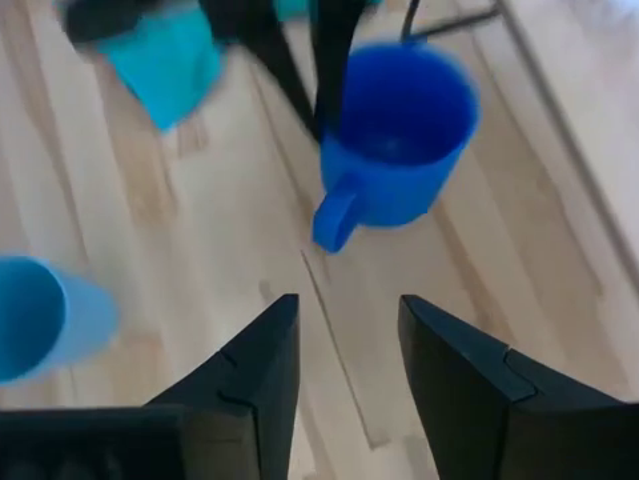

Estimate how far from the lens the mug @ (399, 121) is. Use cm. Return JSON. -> {"estimate_cm": 27.6}
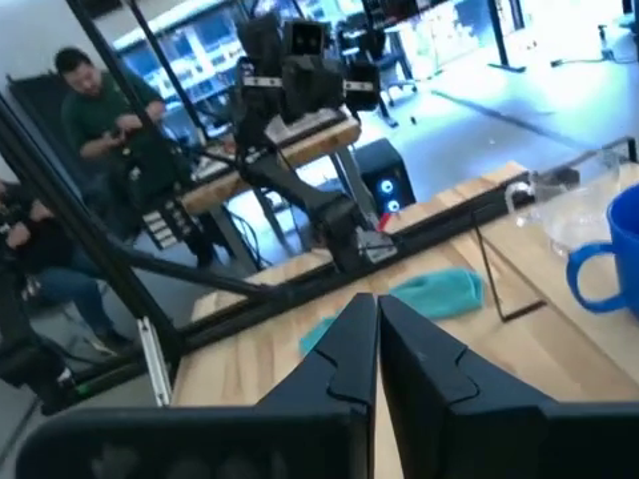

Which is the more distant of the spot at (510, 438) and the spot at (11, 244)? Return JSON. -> {"estimate": "spot at (11, 244)"}
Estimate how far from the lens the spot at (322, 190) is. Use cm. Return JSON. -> {"estimate_cm": 76.7}
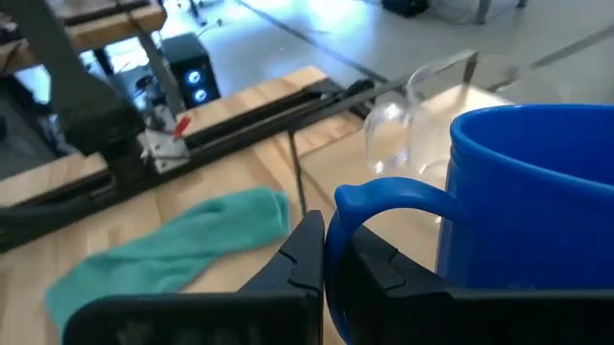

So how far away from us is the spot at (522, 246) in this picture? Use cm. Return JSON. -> {"estimate_cm": 8.1}
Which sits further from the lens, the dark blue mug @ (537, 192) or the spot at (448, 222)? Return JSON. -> {"estimate": "spot at (448, 222)"}
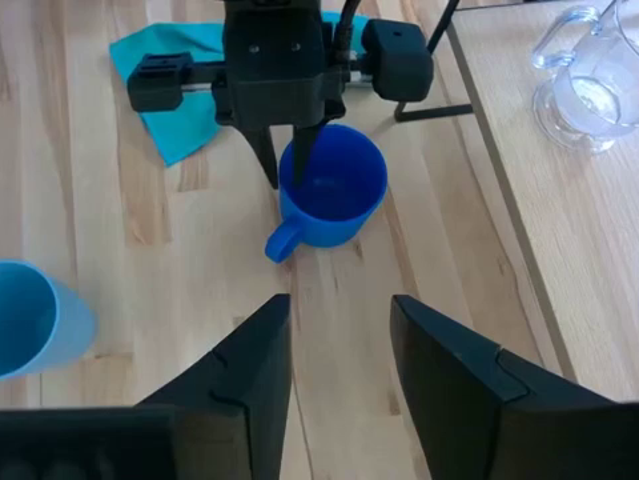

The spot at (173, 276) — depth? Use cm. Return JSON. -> {"estimate_cm": 39.5}
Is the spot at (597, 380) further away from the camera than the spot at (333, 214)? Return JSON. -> {"estimate": false}
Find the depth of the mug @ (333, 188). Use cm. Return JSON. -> {"estimate_cm": 41.8}
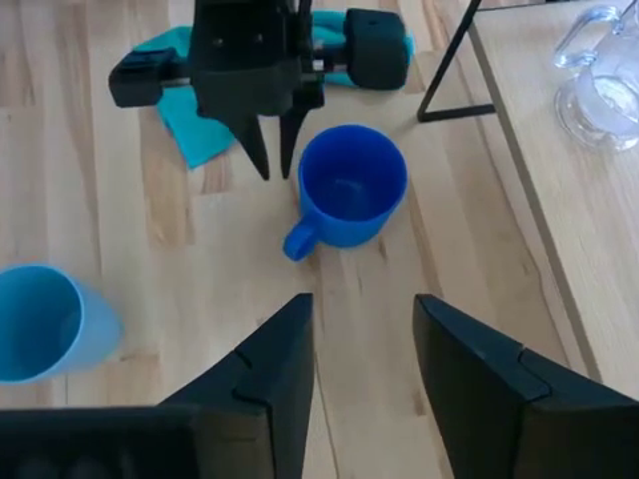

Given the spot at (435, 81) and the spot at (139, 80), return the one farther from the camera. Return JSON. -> {"estimate": "spot at (435, 81)"}
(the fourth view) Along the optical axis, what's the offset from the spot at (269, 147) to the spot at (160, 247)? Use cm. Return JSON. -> {"estimate_cm": 10.2}
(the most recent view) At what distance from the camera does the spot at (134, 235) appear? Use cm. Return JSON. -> {"estimate_cm": 41.1}
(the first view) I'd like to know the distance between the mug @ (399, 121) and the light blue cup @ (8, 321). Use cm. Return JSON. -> {"estimate_cm": 30.1}
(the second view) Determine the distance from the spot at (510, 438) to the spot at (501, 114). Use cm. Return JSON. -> {"estimate_cm": 390.2}
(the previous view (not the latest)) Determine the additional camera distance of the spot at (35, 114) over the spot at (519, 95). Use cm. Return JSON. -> {"estimate_cm": 11.4}
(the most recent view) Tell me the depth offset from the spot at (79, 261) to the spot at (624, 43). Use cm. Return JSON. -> {"estimate_cm": -16.5}
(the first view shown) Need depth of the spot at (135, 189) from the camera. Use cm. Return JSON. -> {"estimate_cm": 38.1}
